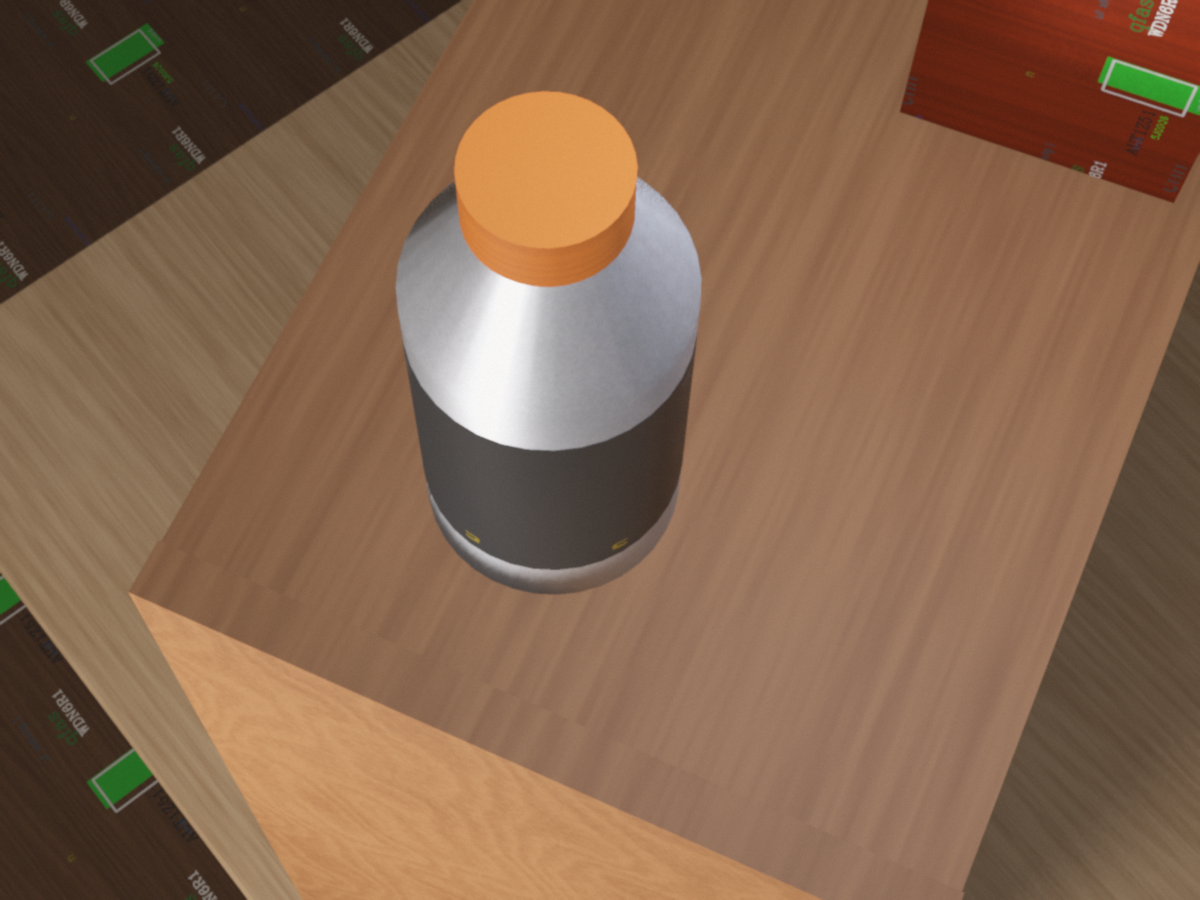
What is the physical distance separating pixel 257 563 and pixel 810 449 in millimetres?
123

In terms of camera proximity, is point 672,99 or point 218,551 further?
point 672,99

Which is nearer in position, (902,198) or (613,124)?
(613,124)

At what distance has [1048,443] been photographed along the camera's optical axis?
46.0 centimetres

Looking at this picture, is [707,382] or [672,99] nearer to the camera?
[707,382]

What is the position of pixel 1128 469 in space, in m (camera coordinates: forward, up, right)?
(1.103, -0.010, 0.281)

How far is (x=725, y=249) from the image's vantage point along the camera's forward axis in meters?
0.479

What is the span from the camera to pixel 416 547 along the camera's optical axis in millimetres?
448

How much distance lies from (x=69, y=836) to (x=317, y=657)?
1620 millimetres

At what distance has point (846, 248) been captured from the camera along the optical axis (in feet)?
1.573

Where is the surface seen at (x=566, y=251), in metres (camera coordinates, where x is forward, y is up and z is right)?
(0.335, 0.032, -0.005)

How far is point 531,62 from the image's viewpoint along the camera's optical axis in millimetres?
500

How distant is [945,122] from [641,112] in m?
0.072

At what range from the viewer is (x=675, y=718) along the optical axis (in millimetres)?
433

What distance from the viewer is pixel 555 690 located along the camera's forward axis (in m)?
0.435

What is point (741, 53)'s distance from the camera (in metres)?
0.501

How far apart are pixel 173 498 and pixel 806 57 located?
661 millimetres
